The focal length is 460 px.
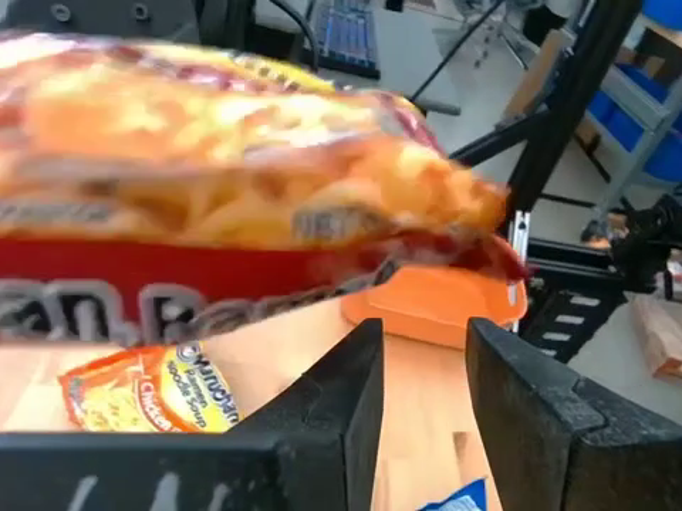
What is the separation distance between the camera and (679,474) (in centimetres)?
3.7

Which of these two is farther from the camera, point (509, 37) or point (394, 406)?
point (509, 37)

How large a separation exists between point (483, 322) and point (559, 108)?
1.498ft

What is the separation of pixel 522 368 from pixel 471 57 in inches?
170.01

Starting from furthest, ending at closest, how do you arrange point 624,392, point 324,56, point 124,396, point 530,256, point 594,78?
point 624,392
point 324,56
point 530,256
point 594,78
point 124,396

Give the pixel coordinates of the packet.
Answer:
[210,185]

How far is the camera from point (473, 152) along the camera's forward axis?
0.513 m

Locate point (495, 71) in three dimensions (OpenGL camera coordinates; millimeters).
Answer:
(1291, 1539, -3743)

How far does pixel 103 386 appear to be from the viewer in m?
0.380

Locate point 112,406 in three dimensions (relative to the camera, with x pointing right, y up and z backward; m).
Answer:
(-0.174, -0.116, -0.368)

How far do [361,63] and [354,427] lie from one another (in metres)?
0.891

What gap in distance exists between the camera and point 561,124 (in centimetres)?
47.8

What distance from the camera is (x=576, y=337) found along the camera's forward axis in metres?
0.698

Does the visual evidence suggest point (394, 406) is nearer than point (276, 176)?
No

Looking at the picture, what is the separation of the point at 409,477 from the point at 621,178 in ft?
7.303

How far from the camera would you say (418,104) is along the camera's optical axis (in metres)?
0.858

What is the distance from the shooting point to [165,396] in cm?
37.9

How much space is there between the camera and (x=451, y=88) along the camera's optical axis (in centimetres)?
93.1
